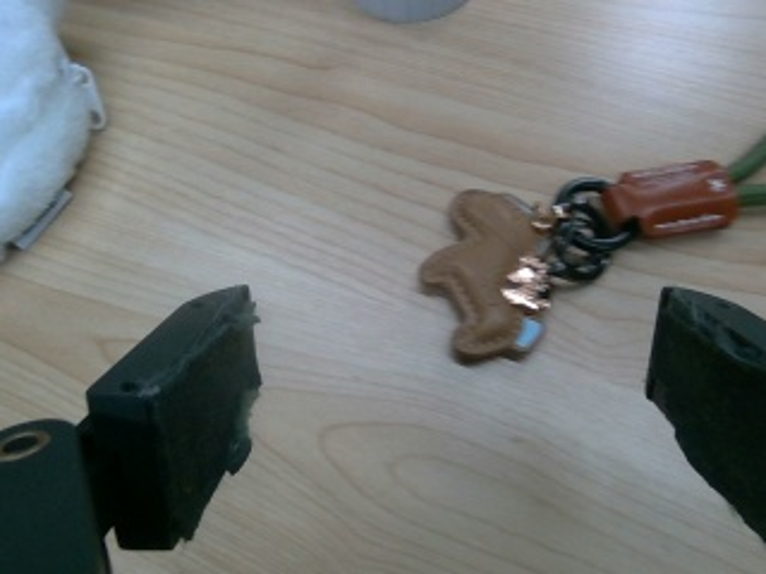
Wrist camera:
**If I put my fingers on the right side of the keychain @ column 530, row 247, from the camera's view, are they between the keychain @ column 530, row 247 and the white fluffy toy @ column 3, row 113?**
No

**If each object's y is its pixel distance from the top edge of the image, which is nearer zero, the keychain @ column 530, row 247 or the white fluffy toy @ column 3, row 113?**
The white fluffy toy

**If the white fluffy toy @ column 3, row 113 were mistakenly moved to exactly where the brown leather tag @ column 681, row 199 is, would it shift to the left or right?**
Right

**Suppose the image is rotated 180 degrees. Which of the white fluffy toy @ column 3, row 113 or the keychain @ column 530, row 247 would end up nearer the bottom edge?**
The white fluffy toy

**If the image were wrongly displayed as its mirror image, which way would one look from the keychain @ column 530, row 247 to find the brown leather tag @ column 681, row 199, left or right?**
Left

